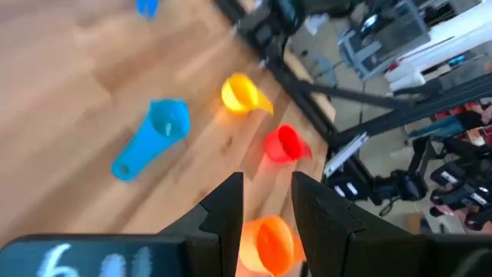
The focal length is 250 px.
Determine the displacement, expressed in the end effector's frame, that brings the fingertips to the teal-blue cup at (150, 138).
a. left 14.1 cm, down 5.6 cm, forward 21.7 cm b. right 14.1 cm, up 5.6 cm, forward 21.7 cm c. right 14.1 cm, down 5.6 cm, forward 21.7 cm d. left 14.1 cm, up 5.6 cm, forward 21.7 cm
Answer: a. left 14.1 cm, down 5.6 cm, forward 21.7 cm
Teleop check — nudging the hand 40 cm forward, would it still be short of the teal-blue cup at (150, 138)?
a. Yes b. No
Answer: b. No
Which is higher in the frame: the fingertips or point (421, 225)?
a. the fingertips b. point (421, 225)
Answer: a. the fingertips
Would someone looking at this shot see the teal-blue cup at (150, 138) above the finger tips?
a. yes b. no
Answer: a. yes
